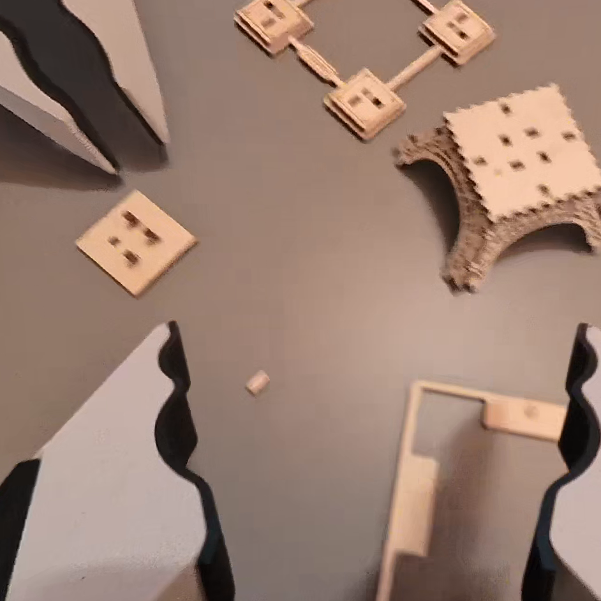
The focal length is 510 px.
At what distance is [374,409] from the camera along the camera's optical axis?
0.609 ft

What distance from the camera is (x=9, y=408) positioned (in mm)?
198

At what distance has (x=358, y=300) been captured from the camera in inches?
7.95

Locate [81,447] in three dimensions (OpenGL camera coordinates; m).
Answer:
(-0.036, -0.026, -0.091)

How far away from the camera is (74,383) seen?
0.199 metres

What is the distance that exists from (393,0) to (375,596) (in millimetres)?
257

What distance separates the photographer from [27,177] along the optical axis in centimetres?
23.3

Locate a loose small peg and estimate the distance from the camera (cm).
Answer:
(258, 381), 19.0 cm

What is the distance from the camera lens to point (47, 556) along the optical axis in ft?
0.235

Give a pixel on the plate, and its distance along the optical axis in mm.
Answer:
(163, 254), 213 mm

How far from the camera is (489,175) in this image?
0.183 meters

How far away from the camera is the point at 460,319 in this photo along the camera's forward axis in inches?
7.68

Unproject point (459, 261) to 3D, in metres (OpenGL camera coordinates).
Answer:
(0.063, 0.014, -0.193)
